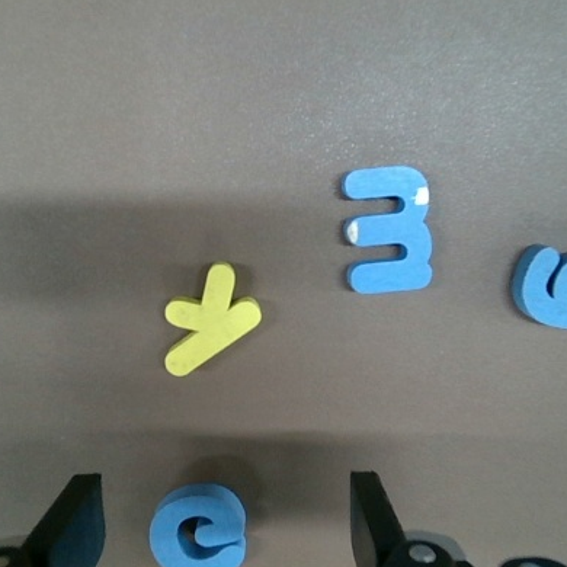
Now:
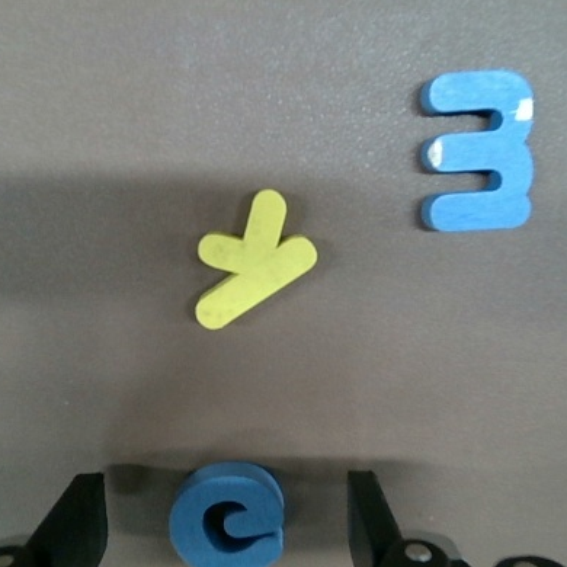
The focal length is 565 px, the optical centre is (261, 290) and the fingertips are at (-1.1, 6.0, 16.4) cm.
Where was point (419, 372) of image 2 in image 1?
[353, 405]
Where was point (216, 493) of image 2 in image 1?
[188, 509]
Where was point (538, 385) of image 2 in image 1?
[453, 414]
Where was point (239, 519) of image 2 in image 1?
[207, 531]
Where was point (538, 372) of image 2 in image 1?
[452, 403]
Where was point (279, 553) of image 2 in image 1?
[242, 557]
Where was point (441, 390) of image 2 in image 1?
[372, 418]
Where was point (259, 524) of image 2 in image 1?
[224, 534]
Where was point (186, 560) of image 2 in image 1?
[164, 566]
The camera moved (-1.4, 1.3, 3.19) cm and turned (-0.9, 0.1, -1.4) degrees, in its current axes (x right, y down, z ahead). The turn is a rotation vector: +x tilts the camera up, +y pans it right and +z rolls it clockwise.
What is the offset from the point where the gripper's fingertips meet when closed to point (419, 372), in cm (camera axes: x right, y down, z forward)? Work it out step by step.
Match in image 1: (353, 405)
Lens distortion: small
Corrected for the turn = (353, 405) rotated by (0.9, -0.1, 1.4) degrees = (349, 398)
Disparity in x = 349 - 419 = -70 px
Pixels from centre = 349 - 261 = 88 px
Depth = (focal length × move right - pixels from centre × move ahead) / disparity = (565 × (-1.4) - 88 × 3.19) / (-70) = (-791 - 280.72) / (-70) = -1071.72 / (-70) = 15.3 cm
Right of the camera = (x - centre x) × depth / focal length = (419 - 261) × 15.3 / 565 = 4.3 cm
Down from the camera = (y - centre y) × depth / focal length = (372 - 290) × 15.3 / 565 = 2.2 cm
From the fingertips = (right, down, depth) - fingertips = (4.3, 2.2, 15.3) - (-1.1, 6.0, 16.4) = (5.4, -3.8, -1.1) cm
Between the fingers? no
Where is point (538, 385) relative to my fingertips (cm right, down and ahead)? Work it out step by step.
Match in image 1: (453, 414)
Lens distortion: small
Corrected for the turn = (453, 414) rotated by (0.9, -0.1, 1.4) degrees = (448, 409)
Disparity in x = 448 - 538 = -90 px
Pixels from centre = 448 - 261 = 187 px
Depth = (focal length × move right - pixels from centre × move ahead) / disparity = (565 × (-1.4) - 187 × 3.19) / (-90) = (-791 - 596.53) / (-90) = -1387.53 / (-90) = 15.4 cm
Right of the camera = (x - centre x) × depth / focal length = (538 - 261) × 15.4 / 565 = 7.6 cm
Down from the camera = (y - centre y) × depth / focal length = (385 - 290) × 15.4 / 565 = 2.6 cm
From the fingertips = (right, down, depth) - fingertips = (7.6, 2.6, 15.4) - (-1.1, 6.0, 16.4) = (8.7, -3.4, -1.0) cm
Between the fingers? no
